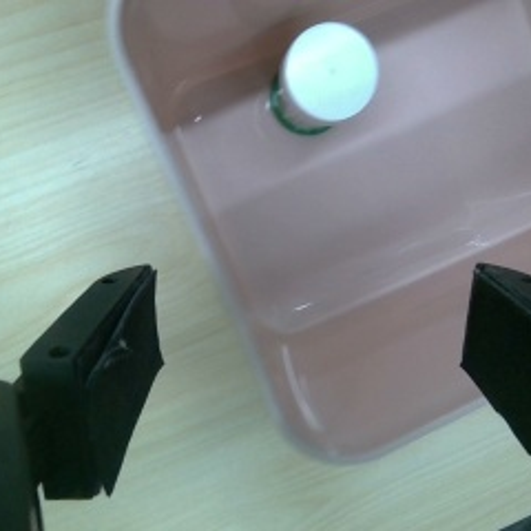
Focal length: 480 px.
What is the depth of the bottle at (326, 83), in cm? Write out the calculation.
Actual size ≈ 4.0 cm
Endpoints: (289, 47), (357, 114)
Size in pixels = √((357 - 289)² + (114 - 47)²) = 95 px
Depth = focal length × actual size / size in pixels = 480 × 4.0 / 95 = 20.2 cm
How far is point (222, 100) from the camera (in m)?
0.250
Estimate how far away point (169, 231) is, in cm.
25.4
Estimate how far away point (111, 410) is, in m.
0.077
